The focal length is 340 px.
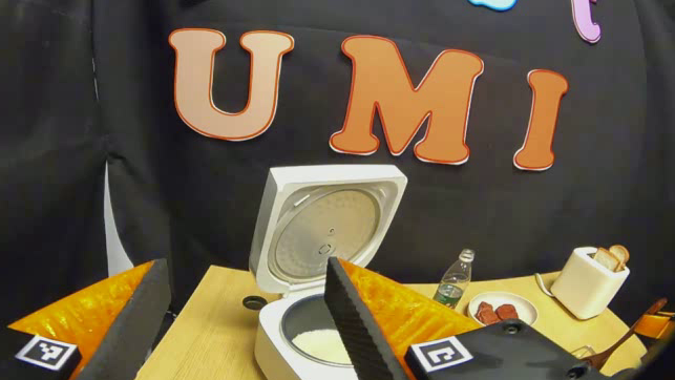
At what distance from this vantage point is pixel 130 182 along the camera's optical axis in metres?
0.851

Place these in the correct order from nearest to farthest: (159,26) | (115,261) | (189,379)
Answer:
(189,379), (159,26), (115,261)

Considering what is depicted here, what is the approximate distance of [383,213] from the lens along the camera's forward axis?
55.4 centimetres

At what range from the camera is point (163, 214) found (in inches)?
37.20

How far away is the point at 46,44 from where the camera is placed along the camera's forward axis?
18.72 inches

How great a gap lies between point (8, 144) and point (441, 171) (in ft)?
3.265

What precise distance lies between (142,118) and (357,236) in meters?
0.682

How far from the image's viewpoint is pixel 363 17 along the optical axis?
27.36 inches

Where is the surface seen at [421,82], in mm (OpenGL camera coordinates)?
(213, 276, -751)

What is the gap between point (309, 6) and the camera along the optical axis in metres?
0.678

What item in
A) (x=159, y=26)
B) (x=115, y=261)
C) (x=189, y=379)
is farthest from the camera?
(x=115, y=261)

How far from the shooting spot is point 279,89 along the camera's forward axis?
748 mm

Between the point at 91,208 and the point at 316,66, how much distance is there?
757 millimetres

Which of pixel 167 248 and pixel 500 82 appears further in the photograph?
pixel 167 248

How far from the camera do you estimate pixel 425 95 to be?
762mm

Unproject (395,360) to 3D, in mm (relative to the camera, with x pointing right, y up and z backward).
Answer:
(21, -58, -88)

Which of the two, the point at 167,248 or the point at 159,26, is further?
the point at 167,248

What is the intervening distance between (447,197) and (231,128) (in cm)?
59.6

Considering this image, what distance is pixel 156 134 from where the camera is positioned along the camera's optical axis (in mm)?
827

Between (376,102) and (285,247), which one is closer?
(285,247)

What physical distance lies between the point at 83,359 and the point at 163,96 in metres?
0.883

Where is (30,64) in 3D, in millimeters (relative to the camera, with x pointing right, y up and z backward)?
(-644, 282, -441)

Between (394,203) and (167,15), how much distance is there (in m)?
0.754
